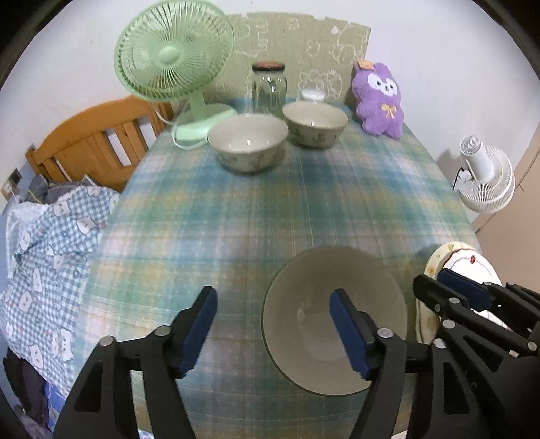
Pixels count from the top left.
depth from camera for the spot at pixel column 183, row 235

26.8 centimeters.

The spot at pixel column 332, row 154 from the spot at pixel column 311, row 191, distance?

11.9 centimeters.

Where along the depth axis is the spot at pixel column 332, row 154, counting from the camera?

36.8 centimeters.

How far off is the spot at pixel column 366, row 331 from whoever took this picture?

7.4 centimeters.

